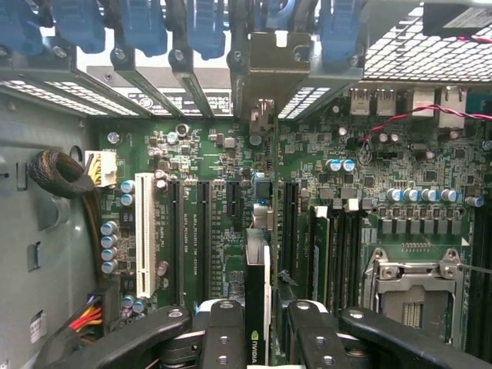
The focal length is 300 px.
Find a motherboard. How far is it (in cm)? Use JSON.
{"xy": [366, 221], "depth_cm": 22.1}
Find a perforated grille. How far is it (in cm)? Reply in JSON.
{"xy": [405, 54], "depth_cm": 13.7}
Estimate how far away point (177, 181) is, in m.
0.212
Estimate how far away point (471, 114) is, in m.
0.213
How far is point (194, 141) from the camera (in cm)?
21.5
